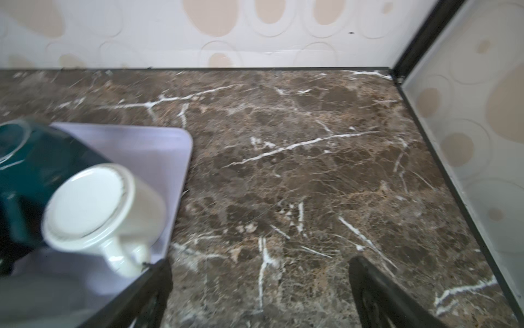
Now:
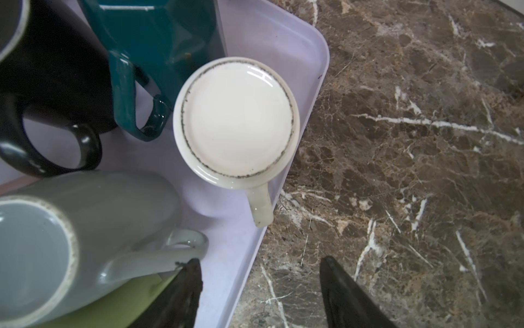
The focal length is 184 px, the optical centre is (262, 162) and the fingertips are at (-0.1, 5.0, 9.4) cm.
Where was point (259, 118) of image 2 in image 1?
[99, 194]
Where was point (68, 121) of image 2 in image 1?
out of view
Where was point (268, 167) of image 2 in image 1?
[105, 221]
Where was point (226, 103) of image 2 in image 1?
[77, 195]
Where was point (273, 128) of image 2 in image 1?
[108, 197]
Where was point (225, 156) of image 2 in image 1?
[76, 226]
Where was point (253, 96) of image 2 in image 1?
[95, 183]
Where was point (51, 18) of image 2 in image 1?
out of view
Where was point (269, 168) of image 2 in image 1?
[106, 221]
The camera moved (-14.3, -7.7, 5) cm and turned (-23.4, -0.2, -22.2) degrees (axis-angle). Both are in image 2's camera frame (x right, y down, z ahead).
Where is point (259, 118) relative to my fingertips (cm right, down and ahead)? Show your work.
Match in image 1: (99, 194)
Lens distortion: small
Without the rotation = (99, 194) rotated by (23.4, 0.2, 22.2) degrees = (101, 49)
Shift in x = 101 - 259 = -158 px
Pixels from centre = 101 - 262 = -161 px
Depth = (focal length * move right - pixels from centre * move ahead) / shift = (184 * (-14.3) - (-161) * 5) / (-158) = (-2631.2 - (-805)) / (-158) = -1826.2 / (-158) = 11.6 cm
Right of the camera ≈ -0.2 cm
Down from the camera ≈ -2.6 cm
Offset = (right, down, depth) - fingertips = (-0.2, -2.6, 11.6) - (-0.1, 5.0, 9.4) = (-0.1, -7.6, 2.2) cm
Would closing now pinch that exact spot? no
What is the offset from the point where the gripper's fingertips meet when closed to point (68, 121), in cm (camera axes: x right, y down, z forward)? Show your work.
Match in image 1: out of view, so can't triangulate
Depth by eye ≈ 13.9 cm
Right of the camera ≈ -14.7 cm
Down from the camera ≈ -2.9 cm
Offset = (right, down, depth) - fingertips = (-14.7, -2.9, 13.9) - (-0.1, 5.0, 9.4) = (-14.6, -7.9, 4.5) cm
Would closing now pinch that exact spot? no
